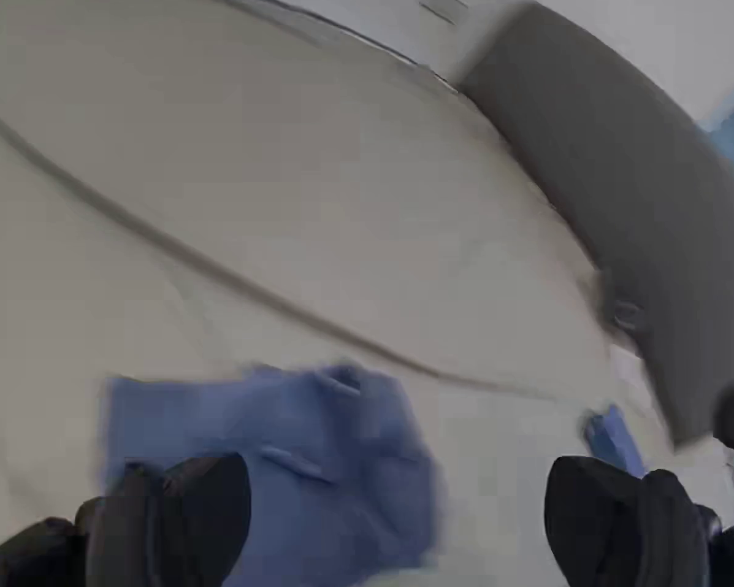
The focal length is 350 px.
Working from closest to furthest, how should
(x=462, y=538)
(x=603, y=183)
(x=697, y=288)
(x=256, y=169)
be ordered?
(x=462, y=538)
(x=256, y=169)
(x=697, y=288)
(x=603, y=183)

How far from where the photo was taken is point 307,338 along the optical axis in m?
0.303

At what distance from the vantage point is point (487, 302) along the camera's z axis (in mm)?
487

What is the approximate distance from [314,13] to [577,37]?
898 mm

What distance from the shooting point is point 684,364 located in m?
0.581

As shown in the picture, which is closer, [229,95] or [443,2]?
[229,95]

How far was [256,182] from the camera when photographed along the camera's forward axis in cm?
37.8

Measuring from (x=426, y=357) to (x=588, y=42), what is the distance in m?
1.206

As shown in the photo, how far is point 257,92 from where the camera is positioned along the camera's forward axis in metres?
0.489

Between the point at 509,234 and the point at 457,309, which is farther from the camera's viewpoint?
the point at 509,234

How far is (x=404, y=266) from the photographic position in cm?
42.9

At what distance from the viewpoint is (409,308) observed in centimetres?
39.2

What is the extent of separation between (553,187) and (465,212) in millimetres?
550

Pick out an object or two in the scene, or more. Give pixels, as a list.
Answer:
- shirt (320, 475)

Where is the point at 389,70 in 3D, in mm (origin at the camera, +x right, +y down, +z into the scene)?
(57, -697, 946)

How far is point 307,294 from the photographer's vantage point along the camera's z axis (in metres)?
0.330

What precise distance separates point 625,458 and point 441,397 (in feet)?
1.190

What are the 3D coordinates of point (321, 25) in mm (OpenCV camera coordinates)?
(-169, -878, 926)
